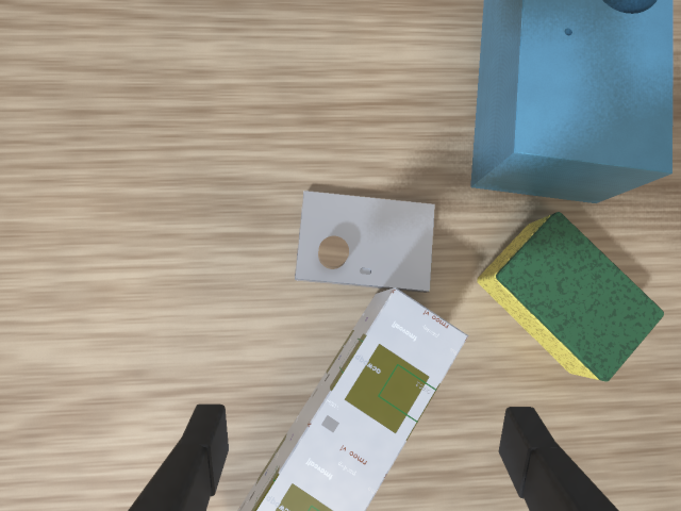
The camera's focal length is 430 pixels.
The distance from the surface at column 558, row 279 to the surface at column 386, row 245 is 107 millimeters.
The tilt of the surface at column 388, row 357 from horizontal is 0°.
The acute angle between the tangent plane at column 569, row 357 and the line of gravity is 1°.
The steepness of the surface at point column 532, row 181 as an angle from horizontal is 90°.
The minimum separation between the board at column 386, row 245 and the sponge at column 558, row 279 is 35 millimeters.
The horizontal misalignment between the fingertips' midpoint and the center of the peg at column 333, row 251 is 75 millimeters.
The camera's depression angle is 81°.
